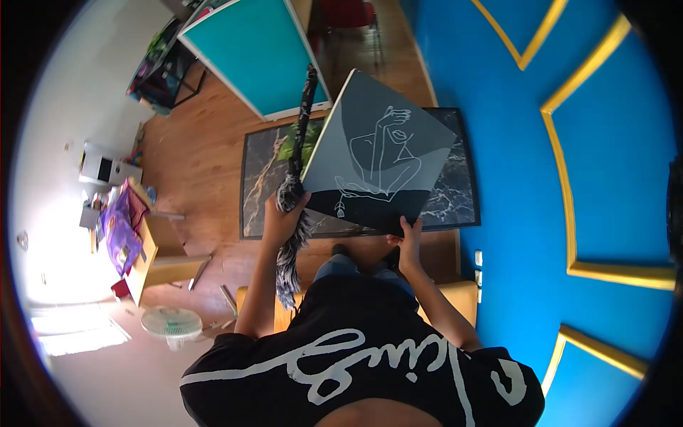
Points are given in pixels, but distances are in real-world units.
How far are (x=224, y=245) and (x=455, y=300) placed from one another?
5.974 ft

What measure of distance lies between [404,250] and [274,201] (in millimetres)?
298

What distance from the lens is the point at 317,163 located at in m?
0.414

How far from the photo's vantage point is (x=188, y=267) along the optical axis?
5.877ft

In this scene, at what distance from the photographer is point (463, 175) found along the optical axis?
953 millimetres

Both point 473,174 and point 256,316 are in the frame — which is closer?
point 256,316

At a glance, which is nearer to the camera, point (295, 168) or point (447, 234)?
point (295, 168)

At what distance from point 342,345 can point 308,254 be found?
4.366 ft

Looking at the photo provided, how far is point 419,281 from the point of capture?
46.0 centimetres

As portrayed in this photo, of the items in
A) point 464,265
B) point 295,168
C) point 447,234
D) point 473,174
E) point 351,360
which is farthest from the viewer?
point 447,234

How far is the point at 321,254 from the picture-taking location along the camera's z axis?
1.537m

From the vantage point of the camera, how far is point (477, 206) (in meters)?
0.919

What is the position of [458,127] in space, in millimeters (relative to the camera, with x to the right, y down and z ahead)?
(570, -442, 980)

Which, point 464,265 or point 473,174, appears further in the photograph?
point 464,265

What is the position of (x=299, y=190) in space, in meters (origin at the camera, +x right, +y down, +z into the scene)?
(-0.093, -0.040, 0.396)

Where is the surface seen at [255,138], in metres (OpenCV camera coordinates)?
(-0.565, -0.442, 1.177)

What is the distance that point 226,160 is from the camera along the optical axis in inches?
71.57

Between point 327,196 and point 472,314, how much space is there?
102.6cm

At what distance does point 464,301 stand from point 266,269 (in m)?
0.961

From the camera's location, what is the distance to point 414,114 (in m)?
0.432

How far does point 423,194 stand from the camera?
0.515m

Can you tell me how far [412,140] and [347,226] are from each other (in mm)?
622

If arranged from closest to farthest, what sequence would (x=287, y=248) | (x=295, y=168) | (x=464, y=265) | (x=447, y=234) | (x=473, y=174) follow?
(x=295, y=168) → (x=287, y=248) → (x=473, y=174) → (x=464, y=265) → (x=447, y=234)
